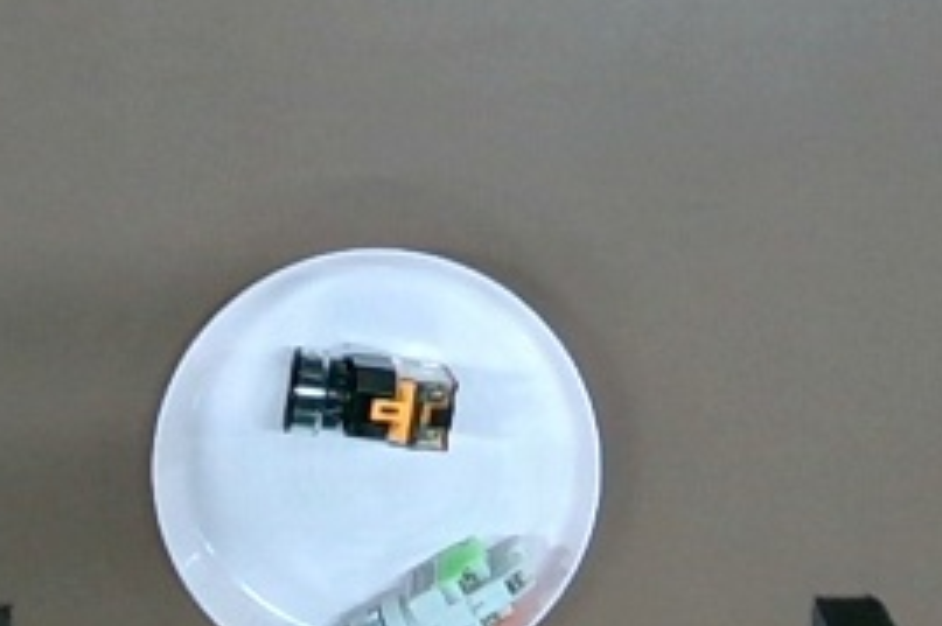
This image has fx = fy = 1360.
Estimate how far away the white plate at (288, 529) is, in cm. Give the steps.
Actual size ≈ 18.5 cm
Edges: (152, 468), (597, 468)
Size in the image = 597 − 152 = 445 px
Distance = focal length × actual size / size in the image = 1360 × 18.5 / 445 = 56.5 cm
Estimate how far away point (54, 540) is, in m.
0.57
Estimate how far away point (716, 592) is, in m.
0.58
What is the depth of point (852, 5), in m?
0.57
